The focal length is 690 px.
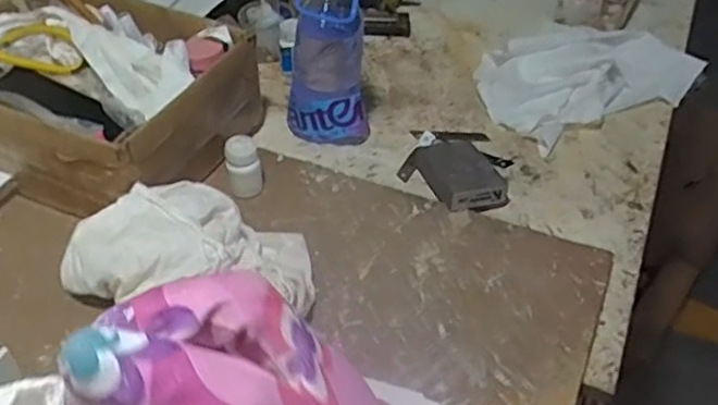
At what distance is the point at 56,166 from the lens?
0.716 m

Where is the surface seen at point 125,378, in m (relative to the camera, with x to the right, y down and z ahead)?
(-0.053, 0.040, 0.156)

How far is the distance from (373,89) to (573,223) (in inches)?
13.40

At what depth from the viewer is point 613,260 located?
720 millimetres

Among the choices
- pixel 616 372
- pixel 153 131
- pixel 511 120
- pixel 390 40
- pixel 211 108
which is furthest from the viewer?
pixel 390 40

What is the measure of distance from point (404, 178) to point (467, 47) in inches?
13.73

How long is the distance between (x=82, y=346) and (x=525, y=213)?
688 millimetres

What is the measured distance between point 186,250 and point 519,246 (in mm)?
336

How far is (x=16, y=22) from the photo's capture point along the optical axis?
2.583 feet

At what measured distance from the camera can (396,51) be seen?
1079 millimetres

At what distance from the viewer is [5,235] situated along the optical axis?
0.738m

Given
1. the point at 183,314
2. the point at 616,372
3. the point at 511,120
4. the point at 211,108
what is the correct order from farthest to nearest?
the point at 511,120 → the point at 211,108 → the point at 616,372 → the point at 183,314

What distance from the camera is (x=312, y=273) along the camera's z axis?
0.703 meters

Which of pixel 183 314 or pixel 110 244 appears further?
pixel 110 244

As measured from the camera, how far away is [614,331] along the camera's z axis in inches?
25.91

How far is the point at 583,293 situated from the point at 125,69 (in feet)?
1.809

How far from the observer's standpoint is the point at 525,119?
2.944ft

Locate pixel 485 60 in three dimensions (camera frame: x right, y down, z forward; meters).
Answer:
(0.193, -0.216, 1.049)

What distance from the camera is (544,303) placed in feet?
2.192

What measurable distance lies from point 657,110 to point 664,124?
0.039 meters

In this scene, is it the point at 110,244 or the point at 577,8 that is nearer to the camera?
the point at 110,244

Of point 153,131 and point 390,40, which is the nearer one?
point 153,131

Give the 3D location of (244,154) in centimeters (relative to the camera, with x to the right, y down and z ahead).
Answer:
(-12.6, -5.3, 75.8)
